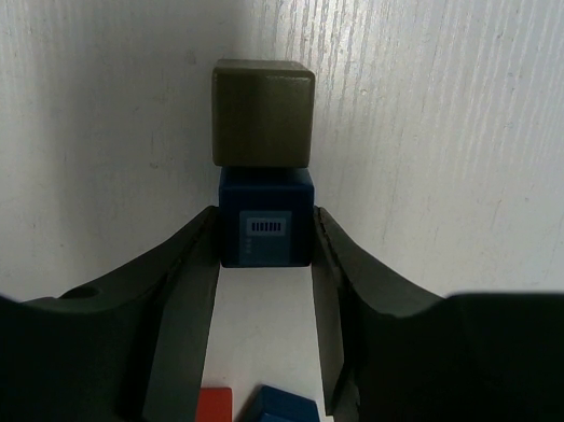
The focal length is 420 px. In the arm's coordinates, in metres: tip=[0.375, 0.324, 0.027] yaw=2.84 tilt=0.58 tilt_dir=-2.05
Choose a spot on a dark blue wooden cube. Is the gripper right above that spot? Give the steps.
Dark blue wooden cube: pixel (266, 208)
Spot straight below the gripper: (266, 216)
Error right in the picture ≈ -0.001 m
Error up in the picture ≈ 0.009 m
Picture right, in the arm's axes = (cos(yaw), sin(yaw)) = (cos(2.84), sin(2.84)) = (-0.955, 0.297)
Picture up, in the arm's axes = (-sin(yaw), cos(yaw)) = (-0.297, -0.955)
Move = error right × picture right + error up × picture up = -0.001 × (-0.955, 0.297) + 0.009 × (-0.297, -0.955) = (-0.002, -0.009) m
Target = tip + move = (0.375, 0.324) + (-0.002, -0.009) = (0.373, 0.315) m
Distance to move = √((-0.002)² + (-0.009)²) = 0.009 m
Lined up (within 0.02 m)? 0.009 < 0.02, so yes
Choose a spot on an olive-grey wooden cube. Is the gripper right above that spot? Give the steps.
Olive-grey wooden cube: pixel (263, 110)
Spot straight below the gripper: (266, 216)
Error right in the picture ≈ -0.002 m
Error up in the picture ≈ 0.040 m
Picture right, in the arm's axes = (cos(yaw), sin(yaw)) = (cos(2.84), sin(2.84)) = (-0.955, 0.297)
Picture up, in the arm's axes = (-sin(yaw), cos(yaw)) = (-0.297, -0.955)
Move = error right × picture right + error up × picture up = -0.002 × (-0.955, 0.297) + 0.040 × (-0.297, -0.955) = (-0.010, -0.039) m
Target = tip + move = (0.375, 0.324) + (-0.010, -0.039) = (0.365, 0.285) m
Distance to move = √((-0.010)² + (-0.039)²) = 0.040 m
Lined up (within 0.02 m)? 0.040 ≥ 0.02, so no
